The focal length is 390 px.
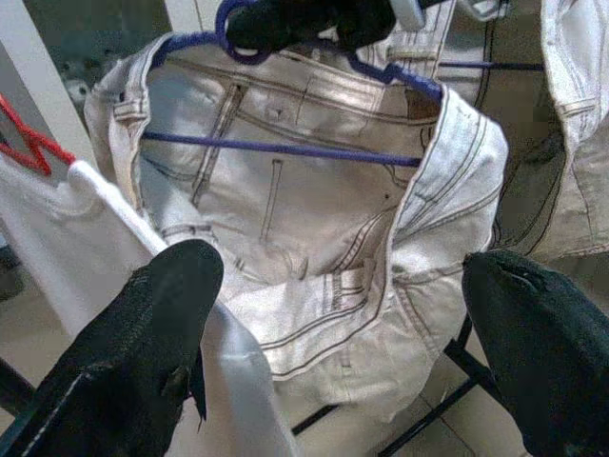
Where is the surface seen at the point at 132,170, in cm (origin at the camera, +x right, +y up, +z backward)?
(-12.4, 4.2, -27.6)

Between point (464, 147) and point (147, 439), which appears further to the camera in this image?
point (464, 147)

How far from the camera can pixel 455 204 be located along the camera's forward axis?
261mm

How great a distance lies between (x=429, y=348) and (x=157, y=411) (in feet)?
0.980

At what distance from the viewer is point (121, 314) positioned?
0.067m

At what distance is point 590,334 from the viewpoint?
0.062 m

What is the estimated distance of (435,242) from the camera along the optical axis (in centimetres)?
28.2

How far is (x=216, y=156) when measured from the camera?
1.066 feet

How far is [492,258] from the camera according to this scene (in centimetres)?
9.0

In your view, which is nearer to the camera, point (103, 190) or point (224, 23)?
point (103, 190)

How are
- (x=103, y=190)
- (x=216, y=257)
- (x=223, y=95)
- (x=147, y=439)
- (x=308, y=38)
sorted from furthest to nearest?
1. (x=223, y=95)
2. (x=308, y=38)
3. (x=103, y=190)
4. (x=216, y=257)
5. (x=147, y=439)

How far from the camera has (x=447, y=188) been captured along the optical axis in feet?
0.820

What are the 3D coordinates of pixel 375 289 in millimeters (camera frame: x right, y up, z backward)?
(46, -40, -262)

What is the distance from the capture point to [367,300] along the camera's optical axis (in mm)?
269

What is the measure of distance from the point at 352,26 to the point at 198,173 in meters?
0.179

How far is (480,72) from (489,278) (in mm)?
405

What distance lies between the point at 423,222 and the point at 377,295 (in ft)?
0.192

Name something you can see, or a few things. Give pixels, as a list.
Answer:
- jeans (315,237)
